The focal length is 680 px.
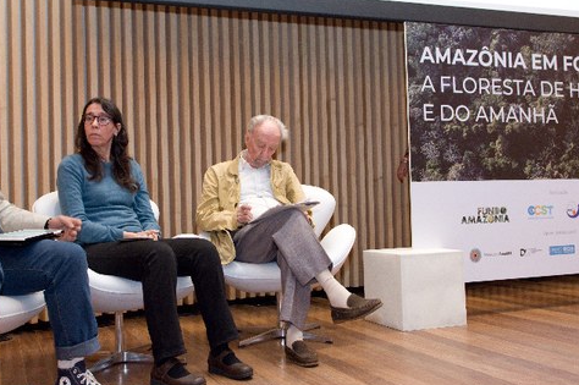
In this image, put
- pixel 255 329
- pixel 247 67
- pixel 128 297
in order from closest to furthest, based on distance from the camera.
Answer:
pixel 128 297 → pixel 255 329 → pixel 247 67

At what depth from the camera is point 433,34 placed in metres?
4.24

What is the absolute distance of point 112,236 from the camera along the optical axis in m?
2.94

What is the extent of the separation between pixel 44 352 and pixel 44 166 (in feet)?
3.75

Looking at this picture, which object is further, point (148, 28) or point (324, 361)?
point (148, 28)

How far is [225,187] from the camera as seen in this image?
3.53 m

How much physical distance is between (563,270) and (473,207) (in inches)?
32.5

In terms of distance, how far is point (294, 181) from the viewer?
12.3 feet

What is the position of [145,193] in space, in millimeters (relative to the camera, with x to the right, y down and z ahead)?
(-702, 6, 3309)

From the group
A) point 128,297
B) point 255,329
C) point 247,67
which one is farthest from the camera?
point 247,67

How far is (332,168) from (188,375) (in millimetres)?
2619

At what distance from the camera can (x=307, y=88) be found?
4.93 metres

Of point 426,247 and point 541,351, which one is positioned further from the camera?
point 426,247

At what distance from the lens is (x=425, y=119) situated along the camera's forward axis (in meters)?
4.20

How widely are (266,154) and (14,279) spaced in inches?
61.7

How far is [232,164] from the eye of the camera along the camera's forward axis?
3.62 m

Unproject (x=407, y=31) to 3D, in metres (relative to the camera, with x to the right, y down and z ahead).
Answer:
(0.71, -0.98, 4.17)

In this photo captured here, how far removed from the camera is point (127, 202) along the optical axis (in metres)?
3.16

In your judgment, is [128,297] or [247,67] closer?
[128,297]

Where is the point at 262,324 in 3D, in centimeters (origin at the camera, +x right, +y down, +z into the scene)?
(-17, 80, 413)

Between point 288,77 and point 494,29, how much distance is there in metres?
1.41

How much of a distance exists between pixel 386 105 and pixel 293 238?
228 centimetres

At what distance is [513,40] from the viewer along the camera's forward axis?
451cm
